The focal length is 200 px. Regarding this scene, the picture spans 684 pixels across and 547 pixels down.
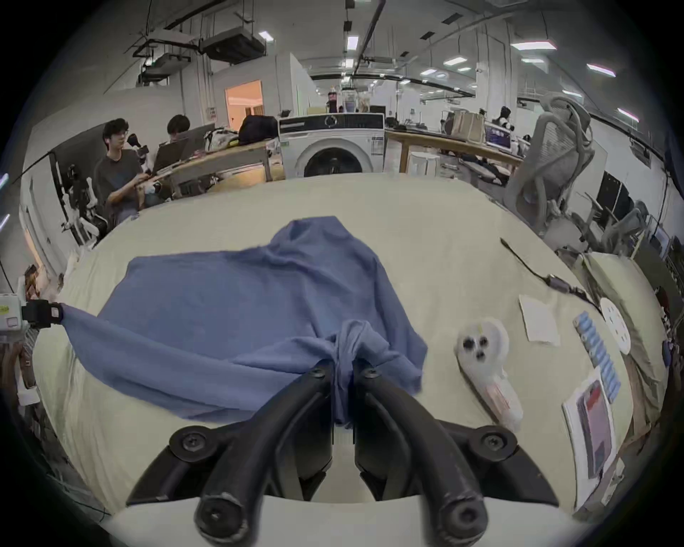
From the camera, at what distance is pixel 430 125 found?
5.455 meters

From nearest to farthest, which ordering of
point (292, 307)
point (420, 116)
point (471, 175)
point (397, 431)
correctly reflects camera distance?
point (397, 431), point (292, 307), point (471, 175), point (420, 116)

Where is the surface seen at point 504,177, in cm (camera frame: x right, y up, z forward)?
(302.0, 178.5, 267.5)

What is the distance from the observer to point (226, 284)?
299mm

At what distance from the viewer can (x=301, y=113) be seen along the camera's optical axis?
4913mm

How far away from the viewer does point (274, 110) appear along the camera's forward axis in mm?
4161

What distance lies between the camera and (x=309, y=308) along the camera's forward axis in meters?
0.254

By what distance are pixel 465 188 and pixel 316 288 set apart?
2.585 ft

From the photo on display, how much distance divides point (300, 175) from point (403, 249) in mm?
976

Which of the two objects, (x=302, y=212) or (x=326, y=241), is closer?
(x=326, y=241)

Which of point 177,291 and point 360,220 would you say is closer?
point 177,291

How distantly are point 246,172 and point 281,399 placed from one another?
6.741 ft

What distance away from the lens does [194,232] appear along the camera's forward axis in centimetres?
47.6

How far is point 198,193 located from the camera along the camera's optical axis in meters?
1.369

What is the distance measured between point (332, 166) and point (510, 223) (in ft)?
3.172

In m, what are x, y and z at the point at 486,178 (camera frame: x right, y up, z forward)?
(0.694, 0.456, 0.744)

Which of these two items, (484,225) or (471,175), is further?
(471,175)

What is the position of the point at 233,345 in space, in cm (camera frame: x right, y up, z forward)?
(-13.8, -9.2, 22.6)

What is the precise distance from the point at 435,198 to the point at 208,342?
680mm

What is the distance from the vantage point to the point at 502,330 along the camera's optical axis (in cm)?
16.7

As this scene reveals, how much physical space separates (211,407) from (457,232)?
1.755 ft

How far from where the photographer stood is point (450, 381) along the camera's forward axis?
0.610ft

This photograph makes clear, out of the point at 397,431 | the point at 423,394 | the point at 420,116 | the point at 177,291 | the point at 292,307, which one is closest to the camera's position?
the point at 397,431
